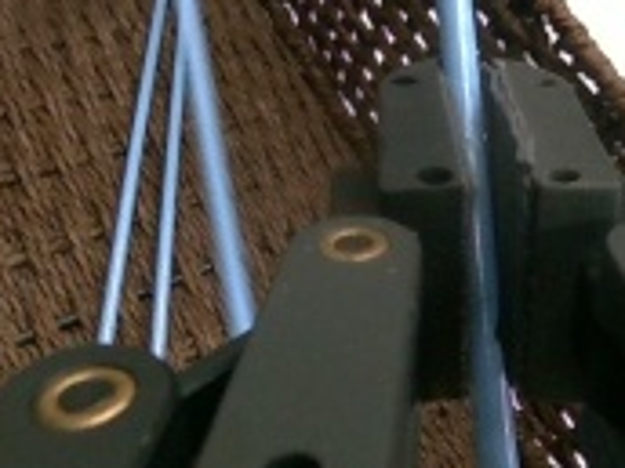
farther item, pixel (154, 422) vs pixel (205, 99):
Pixel (205, 99).
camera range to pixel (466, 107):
11 centimeters.
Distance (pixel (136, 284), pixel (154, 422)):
20 centimeters.
